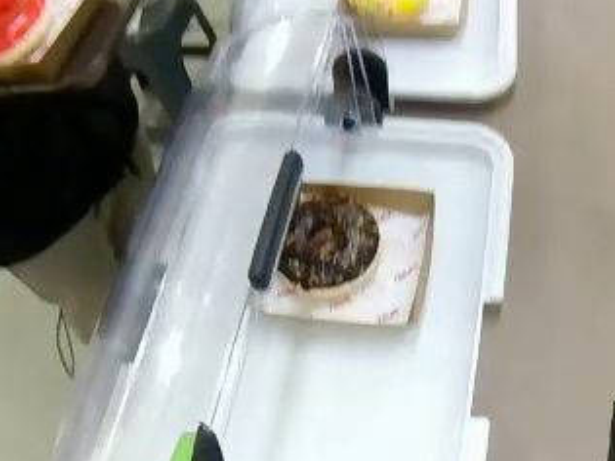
I'd like the distance from the camera to the point at (574, 122). Reply in plain English.
Answer: Approximately 66.6cm.
Depth check: which is nearer the camera, the point at (61, 354) or the point at (88, 278)? Reply in plain English.
Answer: Should be the point at (88, 278).
Are the camera and the point at (574, 41) separated by more than 110cm?
Answer: no
So how far away from us is the point at (174, 209) in this picture? Reply in plain English.
Answer: That's 47.7cm.
Looking at this photo, what's the depth of the point at (57, 419)? Reply in plain English.
Answer: Maybe 154.2cm.
Based on this photo, what's the distance between the point at (57, 419) and the point at (389, 376)? Reply in plain English.
Answer: The distance is about 122.8cm.
How long would a straight line from the point at (88, 278) to the point at (61, 354) be? Reply in plain English.
Answer: It comes to 70.8cm.
